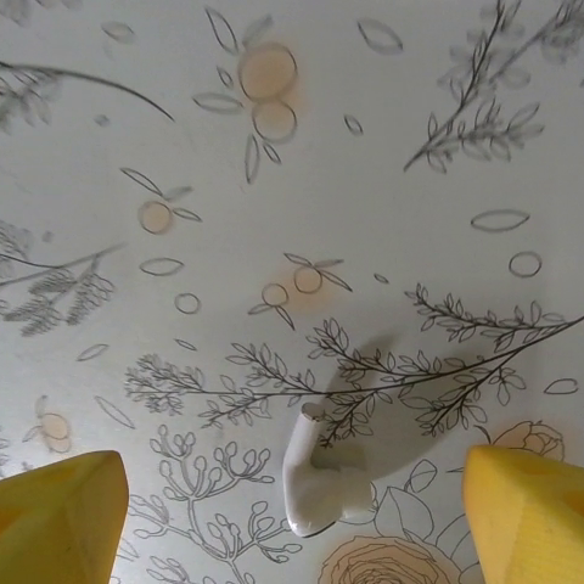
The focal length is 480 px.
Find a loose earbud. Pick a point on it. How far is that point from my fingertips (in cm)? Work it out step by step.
Where the fingertips would meet: pixel (295, 472), depth ≈ 9.3 cm
Loose earbud: pixel (319, 484), depth ≈ 12.1 cm
Forward = object depth - fingertip depth = 12.1 - 9.3 = 2.8 cm
Right of the fingertips ≈ 0.6 cm
Down from the fingertips ≈ 1.4 cm
Straight-line distance = sqrt(forward^2 + right^2 + down^2) = sqrt(2.8^2 + 0.6^2 + 1.4^2) = 3.2 cm
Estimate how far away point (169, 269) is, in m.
0.119
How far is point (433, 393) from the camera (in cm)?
11.4
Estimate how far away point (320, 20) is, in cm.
9.7
